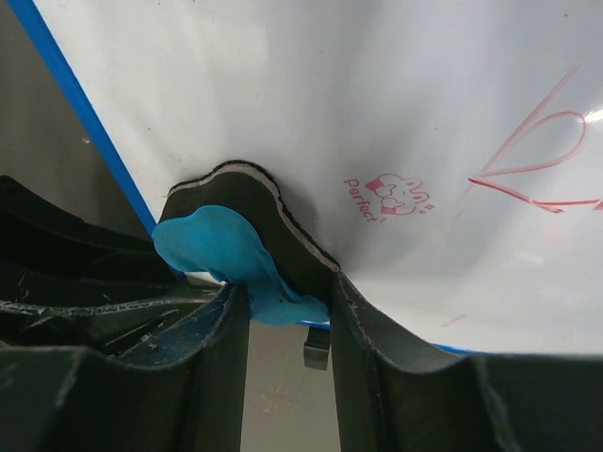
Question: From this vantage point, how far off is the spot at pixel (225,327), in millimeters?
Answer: 96 mm

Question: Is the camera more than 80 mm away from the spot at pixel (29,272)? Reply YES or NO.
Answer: YES

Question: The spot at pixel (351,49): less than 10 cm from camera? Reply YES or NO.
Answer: YES

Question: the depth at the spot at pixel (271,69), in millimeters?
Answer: 93 mm

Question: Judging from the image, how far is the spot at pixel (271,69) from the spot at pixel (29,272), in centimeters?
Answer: 12.6 cm

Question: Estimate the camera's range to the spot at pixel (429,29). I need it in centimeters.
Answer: 8.1 cm

